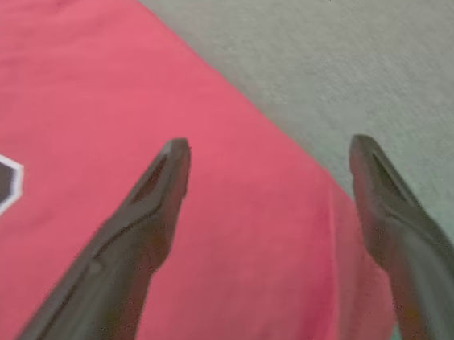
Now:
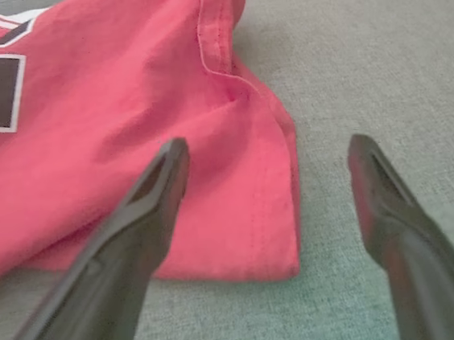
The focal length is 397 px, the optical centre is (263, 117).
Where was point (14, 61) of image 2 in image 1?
moved
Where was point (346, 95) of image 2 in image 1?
[306, 79]
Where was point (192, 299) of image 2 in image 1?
hidden
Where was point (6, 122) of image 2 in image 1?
moved
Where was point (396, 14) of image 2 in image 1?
out of view
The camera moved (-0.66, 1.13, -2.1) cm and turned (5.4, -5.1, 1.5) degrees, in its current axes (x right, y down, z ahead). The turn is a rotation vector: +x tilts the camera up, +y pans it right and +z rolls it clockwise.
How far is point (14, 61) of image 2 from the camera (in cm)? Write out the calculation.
Same point in image 1: it moved, so can't triangulate
Depth ≈ 20.6 cm
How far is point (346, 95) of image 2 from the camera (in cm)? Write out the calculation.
Same point in image 1: (306, 79)
Lens distortion: small
Without the rotation = (306, 79) rotated by (-5.4, 5.1, -1.5) degrees = (341, 115)
Parallax in y = 115 − 95 = 20 px
Pixels from centre = 115 − 117 = -2 px
Depth = (focal length × move down − pixels from centre × move ahead) ÷ parallax = (397 × 1.13 − (-2) × (-2.1)) ÷ 20 = (448.61 − 4.2) ÷ 20 = 444.41 ÷ 20 = 22.2 cm
